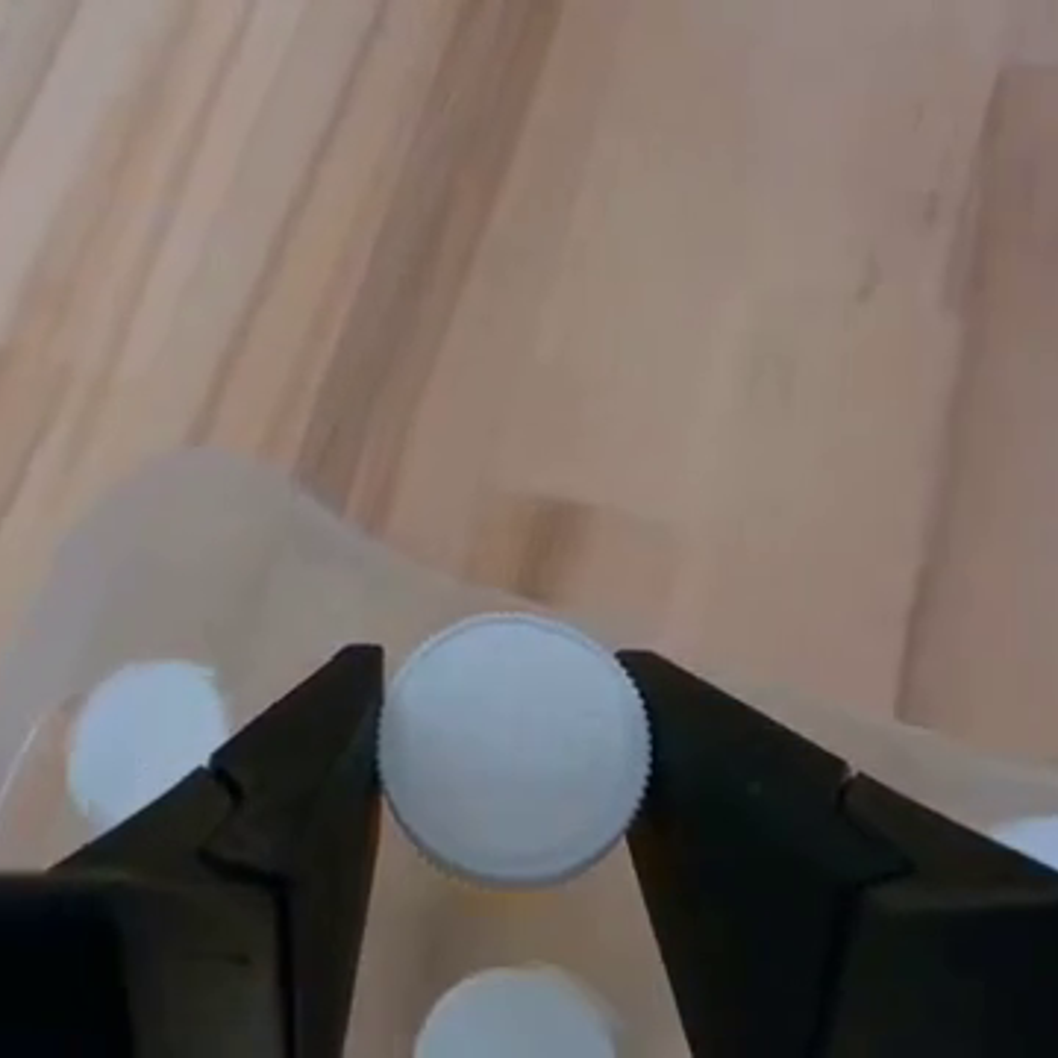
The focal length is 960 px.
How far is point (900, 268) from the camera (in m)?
0.21
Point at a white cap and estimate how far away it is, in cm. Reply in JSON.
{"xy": [512, 724], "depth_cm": 9.5}
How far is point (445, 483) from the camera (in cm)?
21.0
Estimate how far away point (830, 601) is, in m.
0.19
